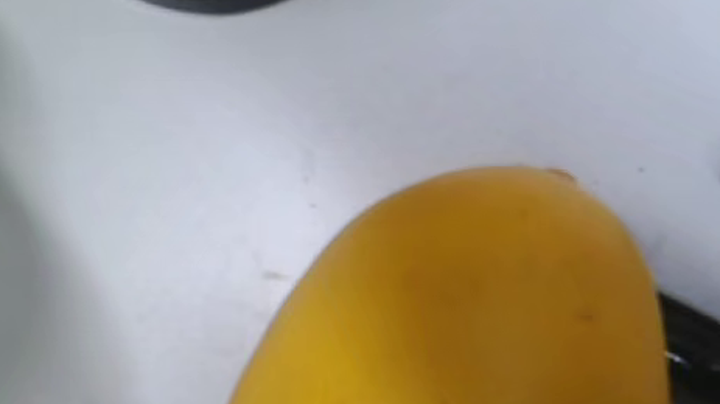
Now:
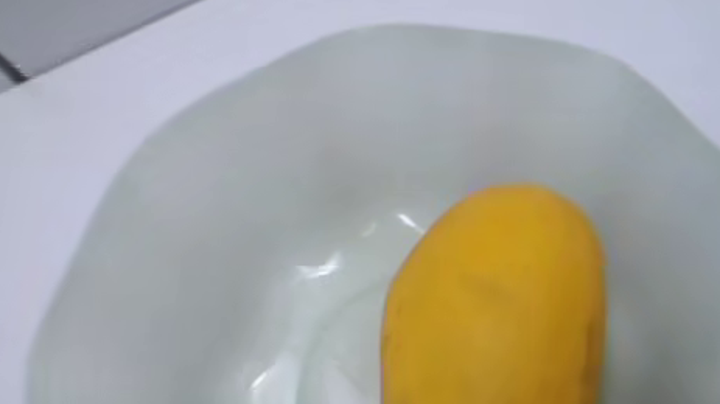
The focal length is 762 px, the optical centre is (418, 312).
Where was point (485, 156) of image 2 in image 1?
out of view
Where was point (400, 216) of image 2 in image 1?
out of view
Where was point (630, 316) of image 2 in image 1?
out of view
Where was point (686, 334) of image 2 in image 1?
out of view
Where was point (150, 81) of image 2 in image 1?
out of view
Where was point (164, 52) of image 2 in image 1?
out of view
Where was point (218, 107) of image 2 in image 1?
out of view
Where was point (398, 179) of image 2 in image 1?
out of view
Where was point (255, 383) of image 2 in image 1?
out of view
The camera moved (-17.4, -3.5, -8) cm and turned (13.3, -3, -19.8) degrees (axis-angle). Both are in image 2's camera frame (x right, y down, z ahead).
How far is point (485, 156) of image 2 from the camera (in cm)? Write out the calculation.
Same point in image 1: out of view, so can't triangulate
Estimated depth ≈ 24.3 cm
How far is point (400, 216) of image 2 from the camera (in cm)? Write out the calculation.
Same point in image 1: out of view, so can't triangulate
Estimated depth ≈ 26.1 cm
